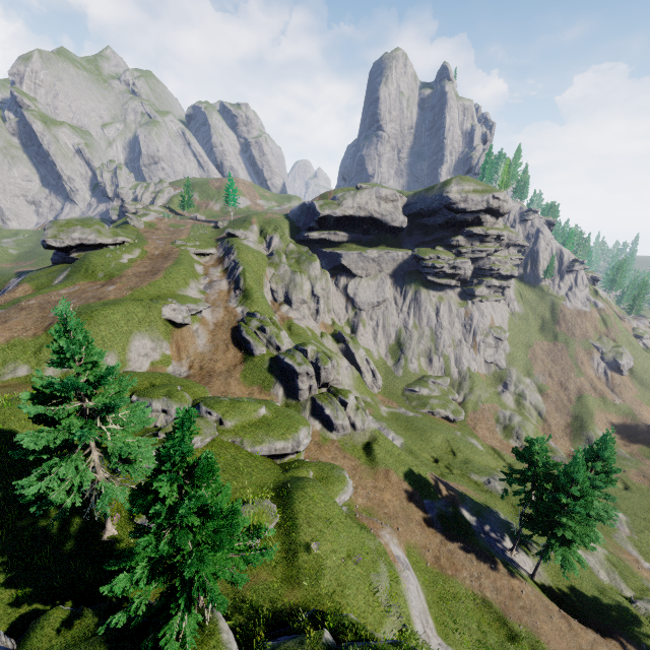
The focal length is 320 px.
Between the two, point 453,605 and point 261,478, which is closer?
point 261,478

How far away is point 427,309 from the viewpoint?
7206 cm

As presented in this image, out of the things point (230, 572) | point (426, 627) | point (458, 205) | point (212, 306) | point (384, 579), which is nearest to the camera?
point (230, 572)

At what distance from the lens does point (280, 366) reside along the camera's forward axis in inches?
1588

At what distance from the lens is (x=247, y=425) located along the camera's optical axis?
2598 cm

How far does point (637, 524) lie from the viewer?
144 feet

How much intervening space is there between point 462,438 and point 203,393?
146ft

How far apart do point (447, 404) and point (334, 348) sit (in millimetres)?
23838

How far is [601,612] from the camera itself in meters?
28.4

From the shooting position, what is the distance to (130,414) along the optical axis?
1634cm

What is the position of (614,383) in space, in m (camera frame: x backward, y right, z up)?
(-71.62, 63.90, -12.87)

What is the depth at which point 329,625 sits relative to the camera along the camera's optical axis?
13.9 meters

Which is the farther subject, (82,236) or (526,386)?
(526,386)

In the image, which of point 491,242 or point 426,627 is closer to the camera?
point 426,627

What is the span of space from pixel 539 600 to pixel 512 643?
4.93 m

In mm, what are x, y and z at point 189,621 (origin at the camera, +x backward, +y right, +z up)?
(-10062, -4198, -9166)

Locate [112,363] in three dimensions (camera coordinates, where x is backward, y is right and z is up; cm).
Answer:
(-3619, -2369, -424)

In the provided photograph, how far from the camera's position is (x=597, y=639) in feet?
82.0

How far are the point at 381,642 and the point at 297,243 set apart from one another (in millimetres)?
69158

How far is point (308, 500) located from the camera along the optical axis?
19781 millimetres

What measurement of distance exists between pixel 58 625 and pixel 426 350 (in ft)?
218

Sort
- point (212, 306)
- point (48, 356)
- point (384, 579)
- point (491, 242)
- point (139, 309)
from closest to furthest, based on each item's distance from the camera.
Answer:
point (384, 579) → point (48, 356) → point (139, 309) → point (212, 306) → point (491, 242)

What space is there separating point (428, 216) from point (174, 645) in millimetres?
75816
